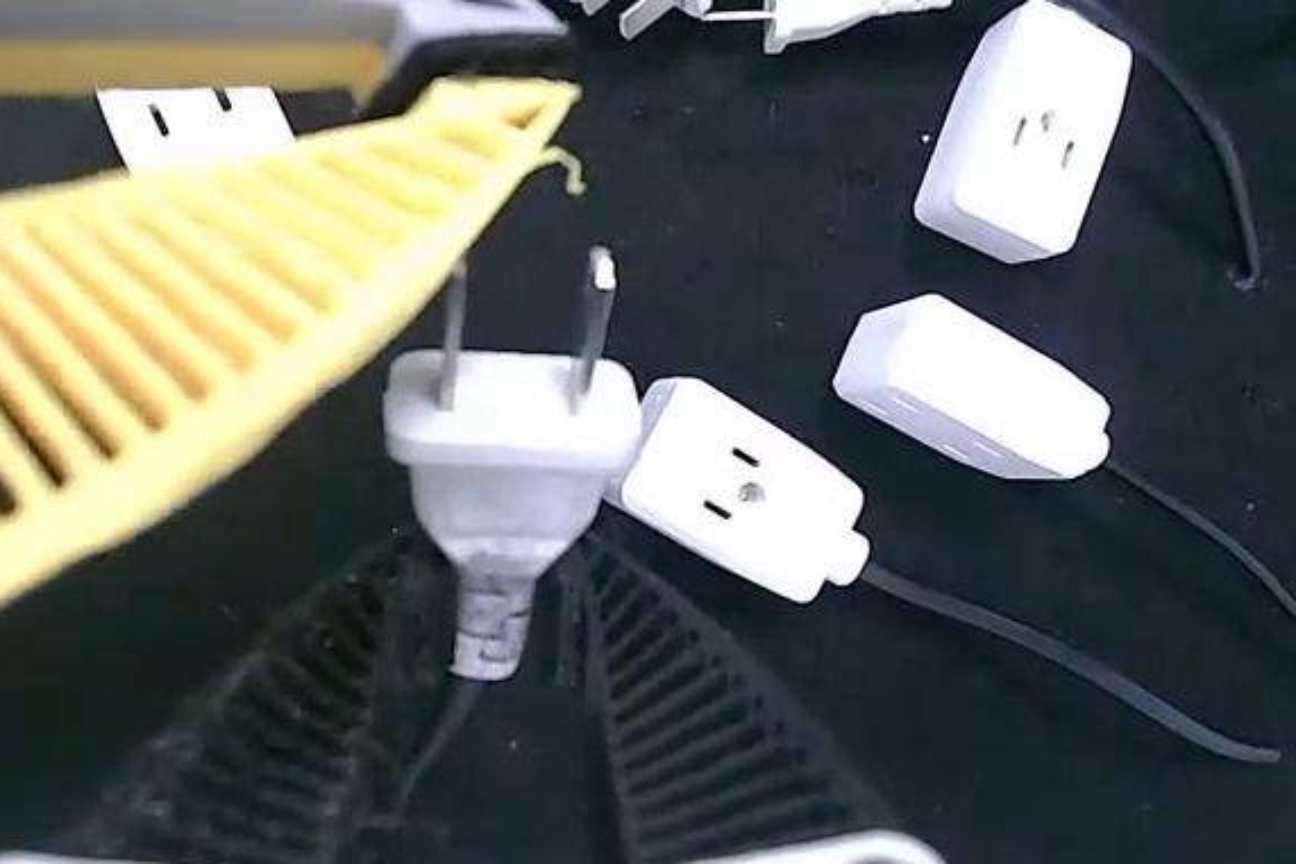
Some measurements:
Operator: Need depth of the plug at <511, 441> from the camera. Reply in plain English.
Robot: Roughly 105 millimeters.
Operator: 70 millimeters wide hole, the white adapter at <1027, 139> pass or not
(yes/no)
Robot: Yes.
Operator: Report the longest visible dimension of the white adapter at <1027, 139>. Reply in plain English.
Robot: I'd say 53 millimeters.
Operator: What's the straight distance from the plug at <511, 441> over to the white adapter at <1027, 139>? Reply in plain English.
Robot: approx 162 millimeters
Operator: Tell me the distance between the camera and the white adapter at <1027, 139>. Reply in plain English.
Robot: Close to 215 millimeters.
